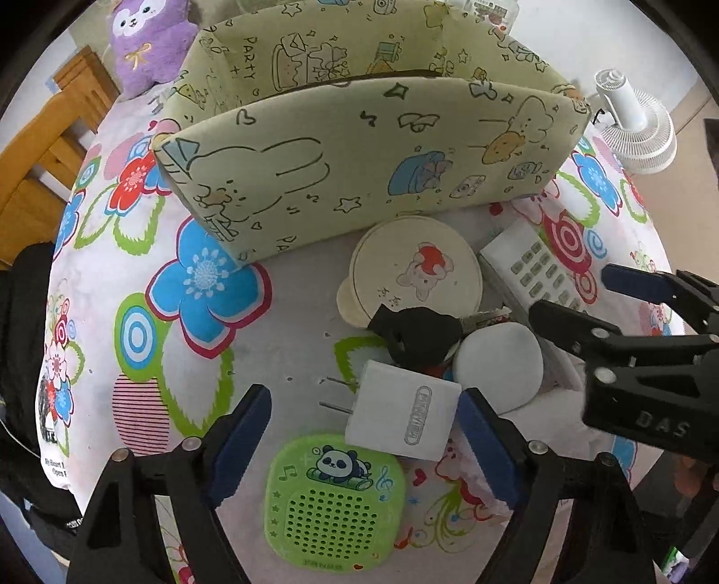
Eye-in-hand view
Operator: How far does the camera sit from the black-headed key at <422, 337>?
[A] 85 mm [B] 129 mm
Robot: B
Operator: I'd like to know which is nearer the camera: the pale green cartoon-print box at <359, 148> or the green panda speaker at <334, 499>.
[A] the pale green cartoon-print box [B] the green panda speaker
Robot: A
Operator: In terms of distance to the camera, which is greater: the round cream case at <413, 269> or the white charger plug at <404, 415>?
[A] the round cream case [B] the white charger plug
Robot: A
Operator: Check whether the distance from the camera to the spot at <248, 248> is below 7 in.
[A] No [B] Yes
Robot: B
